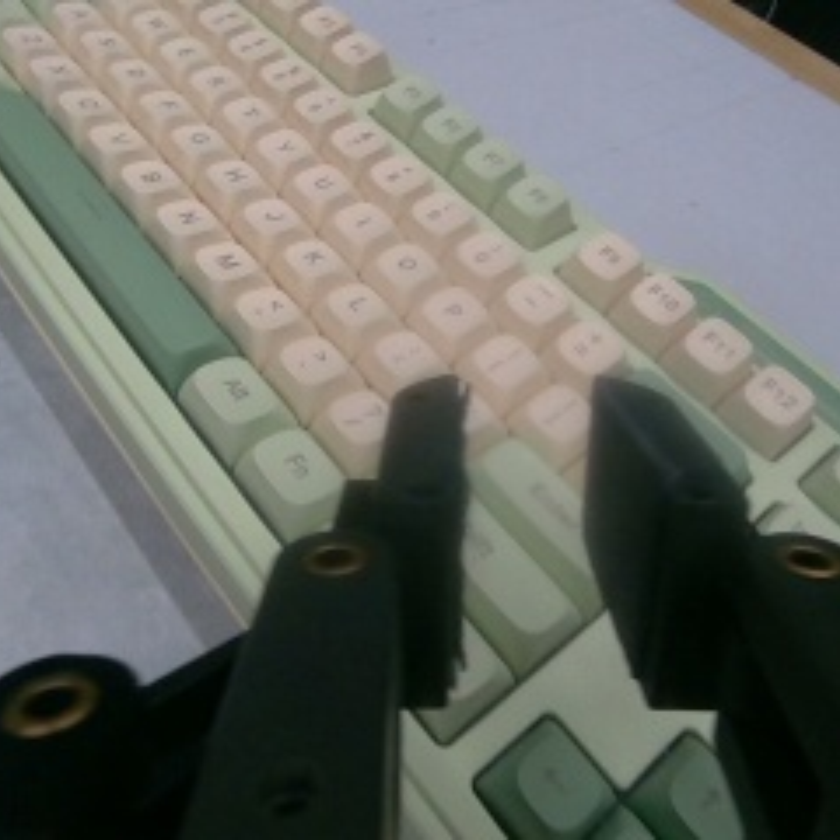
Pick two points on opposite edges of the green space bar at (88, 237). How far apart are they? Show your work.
Physical size ≈ 1.7 cm
Edges: (66, 255), (121, 212)
Size in the image = √((121 - 66)² + (255 - 212)²) = 70 px
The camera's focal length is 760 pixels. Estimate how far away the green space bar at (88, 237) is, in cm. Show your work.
Depth = focal length × physical size / size in the image = 760 × 1.7 / 70 = 18.5 cm
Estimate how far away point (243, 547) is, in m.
0.15
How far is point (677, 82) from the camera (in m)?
0.36
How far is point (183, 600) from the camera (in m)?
0.16
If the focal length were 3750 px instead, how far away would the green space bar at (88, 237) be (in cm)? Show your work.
Depth = focal length × physical size / size in the image = 3750 × 1.7 / 70 = 91.1 cm
